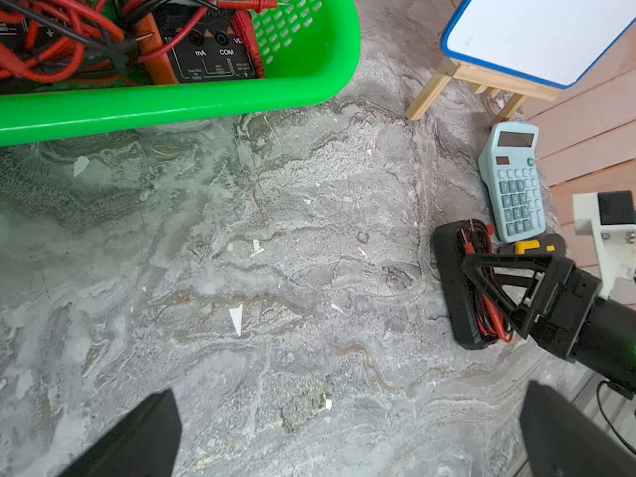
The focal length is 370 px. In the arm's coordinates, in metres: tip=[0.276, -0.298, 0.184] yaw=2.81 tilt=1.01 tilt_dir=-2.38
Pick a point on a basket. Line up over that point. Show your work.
Basket: pixel (120, 114)
Spot straight below the gripper: (184, 376)
Gap right in the image ~ -0.064 m
Gap up in the image ~ 0.096 m
Image right, in the arm's axes = (cos(yaw), sin(yaw)) = (cos(2.81), sin(2.81)) = (-0.946, 0.326)
Image up, in the arm's axes = (-sin(yaw), cos(yaw)) = (-0.326, -0.946)
Move = gap right * image right + gap up * image up = -0.064 * (-0.946, 0.326) + 0.096 * (-0.326, -0.946) = (0.029, -0.112) m
Goal = tip + move = (0.276, -0.298) + (0.029, -0.112) = (0.305, -0.410) m
Distance to move = sqrt(0.029**2 + (-0.112)**2) = 0.116 m
Lined up to begin with (within 0.02 m)? 0.116 >= 0.02, so no
